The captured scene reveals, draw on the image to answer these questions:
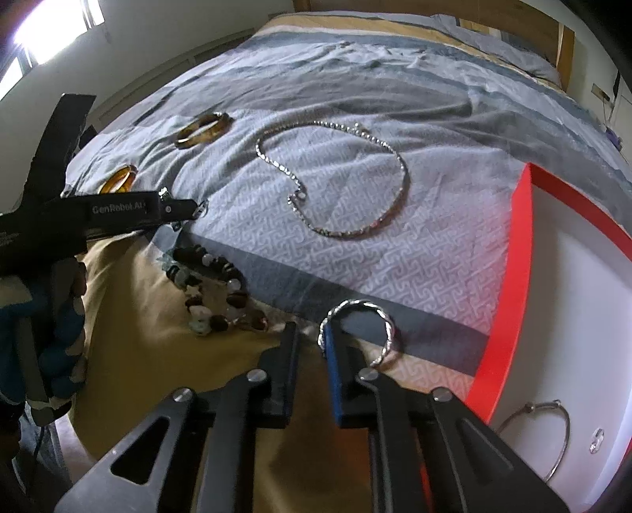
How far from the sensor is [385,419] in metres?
0.056

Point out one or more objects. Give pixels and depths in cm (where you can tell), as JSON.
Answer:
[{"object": "twisted hoop earring", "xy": [362, 331]}, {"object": "red tray", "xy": [502, 315], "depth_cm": 9.0}]

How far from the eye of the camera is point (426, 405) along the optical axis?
64mm

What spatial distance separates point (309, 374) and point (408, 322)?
52 millimetres

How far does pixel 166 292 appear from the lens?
0.442 ft

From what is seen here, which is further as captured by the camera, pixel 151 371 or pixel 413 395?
pixel 151 371

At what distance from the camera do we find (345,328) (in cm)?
11.0

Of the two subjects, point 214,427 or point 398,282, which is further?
point 398,282

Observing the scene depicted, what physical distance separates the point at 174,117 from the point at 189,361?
0.388 meters

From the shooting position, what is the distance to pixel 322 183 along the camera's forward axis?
157mm

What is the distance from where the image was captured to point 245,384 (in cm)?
7.0

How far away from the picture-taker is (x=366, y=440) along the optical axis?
81mm

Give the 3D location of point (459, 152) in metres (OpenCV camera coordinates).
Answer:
(0.125, -0.096, 0.163)

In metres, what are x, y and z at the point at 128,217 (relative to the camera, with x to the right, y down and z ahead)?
(-0.102, -0.027, 0.104)

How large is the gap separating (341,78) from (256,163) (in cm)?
22.6

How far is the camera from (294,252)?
133 mm

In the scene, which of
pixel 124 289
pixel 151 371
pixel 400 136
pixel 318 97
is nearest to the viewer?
pixel 151 371

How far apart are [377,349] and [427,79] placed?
40.6cm
